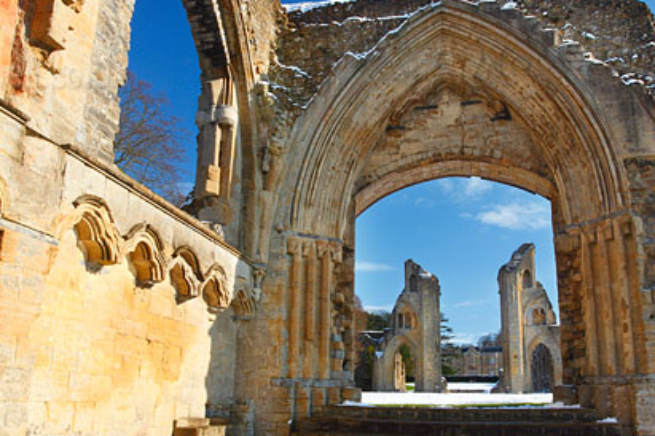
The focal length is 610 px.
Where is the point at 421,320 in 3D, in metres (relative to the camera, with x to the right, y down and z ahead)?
(4.23, 4.62, 27.27)

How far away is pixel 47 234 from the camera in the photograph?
13.8 feet

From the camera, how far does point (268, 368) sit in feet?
26.0

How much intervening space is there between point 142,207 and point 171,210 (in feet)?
1.74

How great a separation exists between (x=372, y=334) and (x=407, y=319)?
2588mm

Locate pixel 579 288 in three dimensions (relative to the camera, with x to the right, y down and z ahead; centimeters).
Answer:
(363, 102, 869)

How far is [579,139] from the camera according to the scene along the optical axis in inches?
329

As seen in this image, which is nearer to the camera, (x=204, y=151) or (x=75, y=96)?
(x=75, y=96)

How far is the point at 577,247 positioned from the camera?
8580 millimetres

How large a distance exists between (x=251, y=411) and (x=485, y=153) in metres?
5.44

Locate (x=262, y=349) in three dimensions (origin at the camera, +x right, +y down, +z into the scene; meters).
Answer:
(-0.85, 1.73, 8.05)

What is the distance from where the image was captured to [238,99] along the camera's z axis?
27.7 feet

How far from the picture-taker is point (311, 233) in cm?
865

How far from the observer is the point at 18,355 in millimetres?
3854

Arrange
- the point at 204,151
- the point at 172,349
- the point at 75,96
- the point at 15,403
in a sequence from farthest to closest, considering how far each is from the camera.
the point at 204,151 > the point at 172,349 > the point at 75,96 > the point at 15,403

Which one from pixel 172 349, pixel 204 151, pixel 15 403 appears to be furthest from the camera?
pixel 204 151

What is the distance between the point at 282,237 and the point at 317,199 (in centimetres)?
78

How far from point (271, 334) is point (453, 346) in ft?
110

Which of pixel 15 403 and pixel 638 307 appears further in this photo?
pixel 638 307

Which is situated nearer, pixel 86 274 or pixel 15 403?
pixel 15 403

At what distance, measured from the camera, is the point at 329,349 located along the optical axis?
27.6ft

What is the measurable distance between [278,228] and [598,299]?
171 inches

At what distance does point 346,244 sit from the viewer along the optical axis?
1020cm
